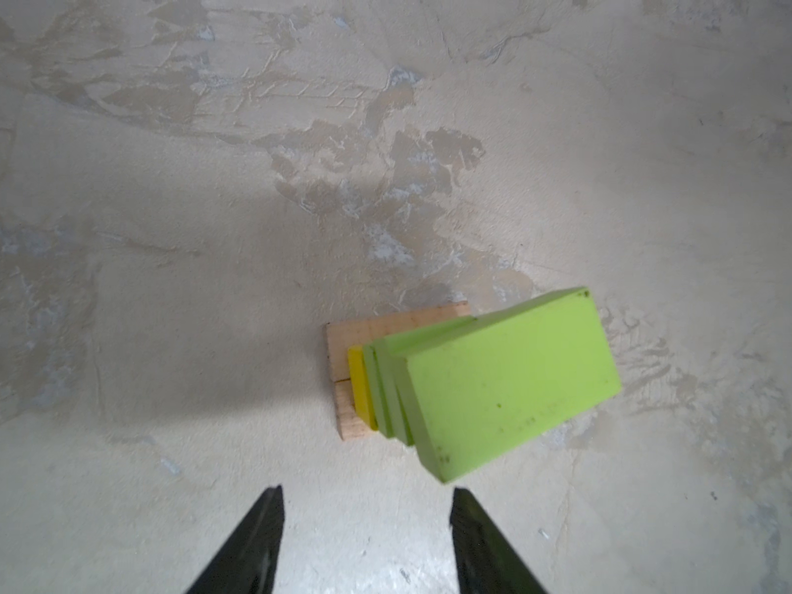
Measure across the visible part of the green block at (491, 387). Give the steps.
Actual size ≈ 6.2 cm
Endpoints: (409, 422), (606, 340)
Size in the image = √((606 − 409)² + (422 − 340)²) = 213 px
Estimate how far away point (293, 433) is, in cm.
15.8
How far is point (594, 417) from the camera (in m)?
0.195
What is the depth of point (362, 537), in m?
0.157
